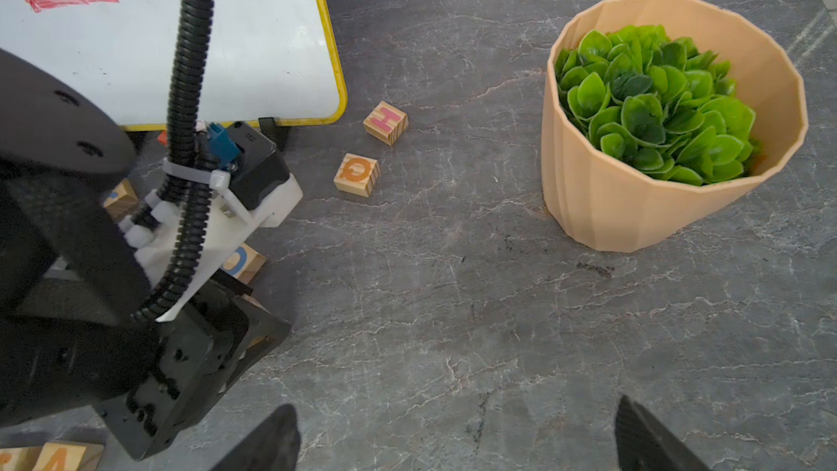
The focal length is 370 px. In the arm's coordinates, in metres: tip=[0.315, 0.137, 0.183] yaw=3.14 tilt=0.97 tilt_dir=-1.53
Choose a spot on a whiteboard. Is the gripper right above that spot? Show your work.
Whiteboard: at (79, 12)
Going straight down, the gripper lands at: (473, 433)
Gap right in the image ≈ -0.301 m
Gap up in the image ≈ 0.267 m
Image right, in the arm's axes = (cos(yaw), sin(yaw)) = (cos(3.14), sin(3.14)) = (-1.000, 0.002)
Image up, in the arm's axes = (-sin(yaw), cos(yaw)) = (-0.002, -1.000)
Move = gap right * image right + gap up * image up = -0.301 * (-1.000, 0.002) + 0.267 * (-0.002, -1.000) = (0.300, -0.268) m
Target = tip + move = (0.315, 0.137) + (0.300, -0.268) = (0.615, -0.131) m
Distance to move = sqrt(0.300^2 + (-0.268)^2) = 0.402 m
Lined up (within 0.02 m)? 0.402 >= 0.02, so no
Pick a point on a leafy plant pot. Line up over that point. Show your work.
Leafy plant pot: at (618, 209)
Going straight down, the gripper lands at: (473, 433)
Gap right in the image ≈ 0.088 m
Gap up in the image ≈ 0.106 m
Image right, in the arm's axes = (cos(yaw), sin(yaw)) = (cos(3.14), sin(3.14)) = (-1.000, 0.002)
Image up, in the arm's axes = (-sin(yaw), cos(yaw)) = (-0.002, -1.000)
Move = gap right * image right + gap up * image up = 0.088 * (-1.000, 0.002) + 0.106 * (-0.002, -1.000) = (-0.088, -0.106) m
Target = tip + move = (0.315, 0.137) + (-0.088, -0.106) = (0.227, 0.031) m
Distance to move = sqrt((-0.088)^2 + (-0.106)^2) = 0.138 m
Lined up before moving (within 0.02 m)? 0.138 >= 0.02, so no
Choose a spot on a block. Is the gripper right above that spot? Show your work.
Block: at (65, 466)
Going straight down, the gripper lands at: (473, 433)
Gap right in the image ≈ -0.258 m
Gap up in the image ≈ -0.019 m
Image right, in the arm's axes = (cos(yaw), sin(yaw)) = (cos(3.14), sin(3.14)) = (-1.000, 0.002)
Image up, in the arm's axes = (-sin(yaw), cos(yaw)) = (-0.002, -1.000)
Move = gap right * image right + gap up * image up = -0.258 * (-1.000, 0.002) + (-0.019) * (-0.002, -1.000) = (0.258, 0.018) m
Target = tip + move = (0.315, 0.137) + (0.258, 0.018) = (0.573, 0.155) m
Distance to move = sqrt(0.258^2 + 0.018^2) = 0.259 m
Lined up (within 0.02 m)? 0.259 >= 0.02, so no
